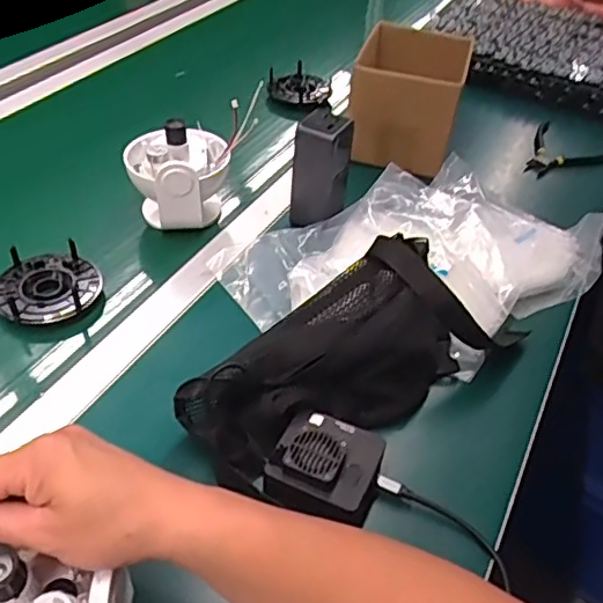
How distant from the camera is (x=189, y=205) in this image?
69.1 centimetres

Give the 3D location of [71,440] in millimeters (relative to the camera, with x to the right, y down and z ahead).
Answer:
(-127, 77, 357)

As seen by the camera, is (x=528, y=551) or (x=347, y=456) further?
(x=528, y=551)

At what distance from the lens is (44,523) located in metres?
0.340

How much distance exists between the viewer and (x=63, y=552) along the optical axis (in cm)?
34.2

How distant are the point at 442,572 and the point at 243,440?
0.189 metres

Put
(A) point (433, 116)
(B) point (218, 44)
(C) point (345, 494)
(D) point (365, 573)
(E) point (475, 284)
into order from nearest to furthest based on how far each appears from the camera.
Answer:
(D) point (365, 573)
(C) point (345, 494)
(E) point (475, 284)
(A) point (433, 116)
(B) point (218, 44)

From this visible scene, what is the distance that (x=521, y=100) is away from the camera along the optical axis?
0.957 metres

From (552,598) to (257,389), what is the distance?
3.393 feet

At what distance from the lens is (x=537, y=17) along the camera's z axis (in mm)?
1027

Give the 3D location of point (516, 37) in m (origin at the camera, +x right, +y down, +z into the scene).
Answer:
(0.328, -0.402, 0.991)

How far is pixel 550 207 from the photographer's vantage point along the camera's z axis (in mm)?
791

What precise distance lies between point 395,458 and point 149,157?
0.393 metres

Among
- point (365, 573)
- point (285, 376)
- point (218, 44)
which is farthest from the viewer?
point (218, 44)

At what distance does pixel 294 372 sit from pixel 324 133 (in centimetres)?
26.1

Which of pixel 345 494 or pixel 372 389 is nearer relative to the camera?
pixel 345 494

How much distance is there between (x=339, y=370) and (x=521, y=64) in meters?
0.634

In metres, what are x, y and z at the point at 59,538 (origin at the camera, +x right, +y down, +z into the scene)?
(-0.127, 0.125, 0.340)

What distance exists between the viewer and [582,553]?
115.4 cm

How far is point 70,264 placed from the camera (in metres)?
0.667

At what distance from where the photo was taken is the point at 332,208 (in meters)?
0.732

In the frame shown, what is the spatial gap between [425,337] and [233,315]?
0.622ft

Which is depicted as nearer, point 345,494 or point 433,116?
point 345,494
